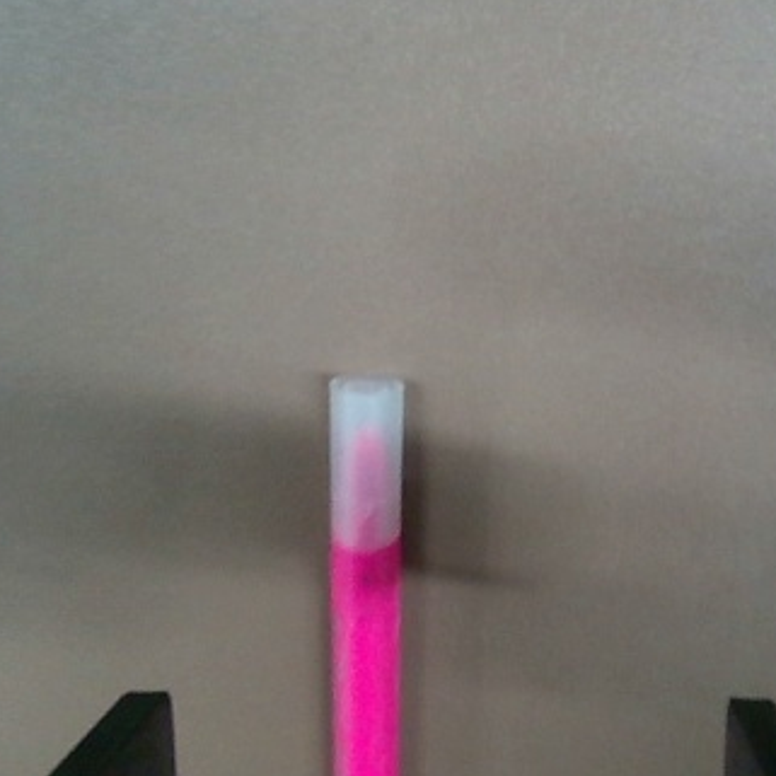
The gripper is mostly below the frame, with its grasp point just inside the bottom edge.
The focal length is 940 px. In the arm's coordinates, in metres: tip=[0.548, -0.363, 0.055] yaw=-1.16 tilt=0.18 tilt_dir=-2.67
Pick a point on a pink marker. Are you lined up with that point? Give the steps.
Pink marker: at (366, 644)
Spot straight below the gripper: (462, 604)
Offset right in the picture ≈ -0.022 m
Offset up in the picture ≈ -0.006 m
Picture right, in the arm's axes = (cos(yaw), sin(yaw)) = (cos(-1.16), sin(-1.16)) = (0.399, -0.917)
Picture up, in the arm's axes = (-sin(yaw), cos(yaw)) = (0.917, 0.399)
Move = offset right × picture right + offset up × picture up = -0.022 × (0.399, -0.917) + (-0.006) × (0.917, 0.399) = (-0.014, 0.018) m
New position = tip + move = (0.548, -0.363) + (-0.014, 0.018) = (0.534, -0.345) m
Distance to move = √((-0.014)² + 0.018²) = 0.023 m
Lined up (within 0.02 m)? 0.023 ≥ 0.02, so no
